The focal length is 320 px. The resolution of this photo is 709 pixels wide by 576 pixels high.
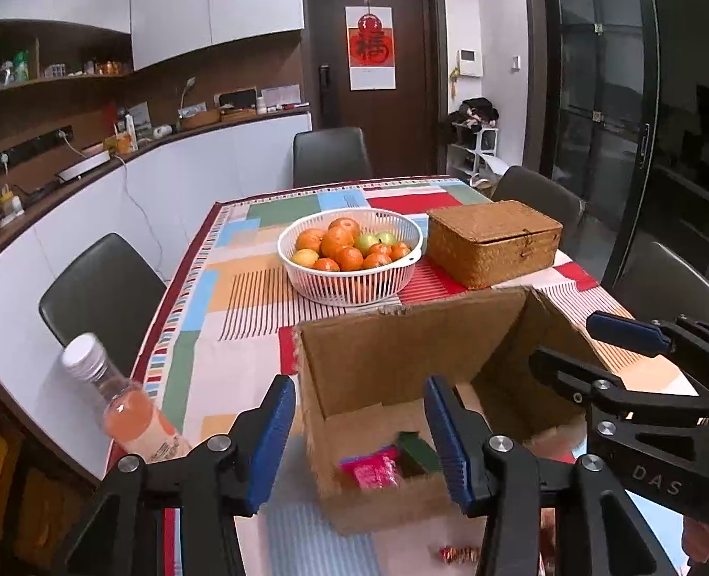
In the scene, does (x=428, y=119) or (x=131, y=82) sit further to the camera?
(x=428, y=119)

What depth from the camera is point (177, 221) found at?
1.726m

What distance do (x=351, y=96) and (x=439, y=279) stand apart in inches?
78.14

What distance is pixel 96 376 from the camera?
7.54 inches

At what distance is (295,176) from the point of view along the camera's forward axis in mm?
1552

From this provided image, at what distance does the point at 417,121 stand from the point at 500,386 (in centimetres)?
232.5

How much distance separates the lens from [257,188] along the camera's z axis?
71.31 inches

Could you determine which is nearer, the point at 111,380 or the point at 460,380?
the point at 111,380

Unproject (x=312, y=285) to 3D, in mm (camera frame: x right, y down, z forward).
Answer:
(-66, -4, 501)

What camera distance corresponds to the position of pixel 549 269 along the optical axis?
581 mm

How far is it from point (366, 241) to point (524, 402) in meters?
0.378

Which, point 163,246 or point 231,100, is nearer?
point 163,246

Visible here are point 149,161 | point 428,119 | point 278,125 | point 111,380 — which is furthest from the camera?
point 428,119

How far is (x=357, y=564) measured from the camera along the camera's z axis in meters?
0.212

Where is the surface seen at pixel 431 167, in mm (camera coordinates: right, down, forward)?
(598, -948, 2354)

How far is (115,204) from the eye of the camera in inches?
41.02

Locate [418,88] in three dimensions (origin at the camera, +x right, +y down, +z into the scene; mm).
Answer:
(471, -1495, 2041)

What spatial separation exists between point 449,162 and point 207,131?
1.686 meters

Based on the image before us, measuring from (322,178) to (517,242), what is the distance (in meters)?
1.224

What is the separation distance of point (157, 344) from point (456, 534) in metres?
0.497

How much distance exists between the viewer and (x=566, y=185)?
4.949 ft

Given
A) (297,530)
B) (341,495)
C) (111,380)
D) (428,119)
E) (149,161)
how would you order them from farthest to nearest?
(428,119) > (149,161) > (297,530) > (111,380) > (341,495)

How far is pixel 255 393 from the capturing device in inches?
15.12
